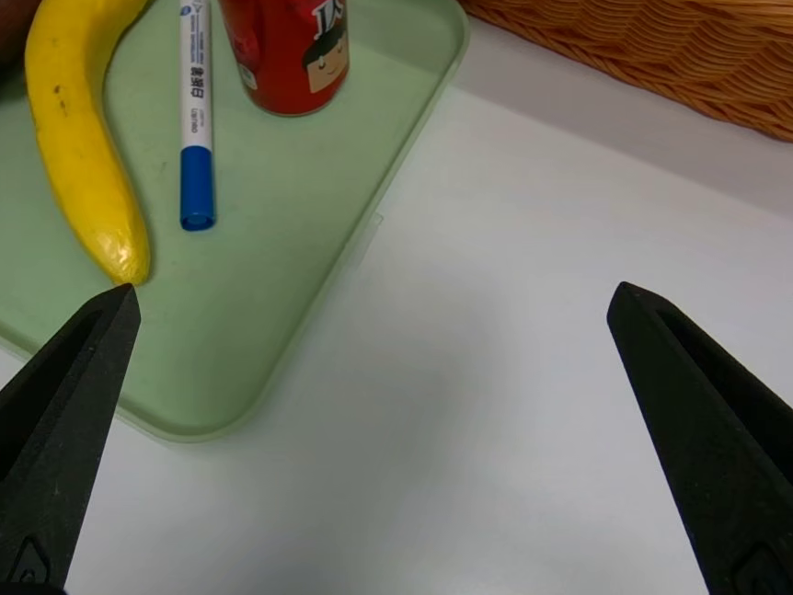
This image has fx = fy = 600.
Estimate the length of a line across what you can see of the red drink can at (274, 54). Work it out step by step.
Real size ≈ 5.3 cm
Edges: (235, 54), (348, 54)
Size in the image = 348 − 235 = 113 px
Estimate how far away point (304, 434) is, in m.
0.256
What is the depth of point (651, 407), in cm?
9.8
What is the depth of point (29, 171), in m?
0.304
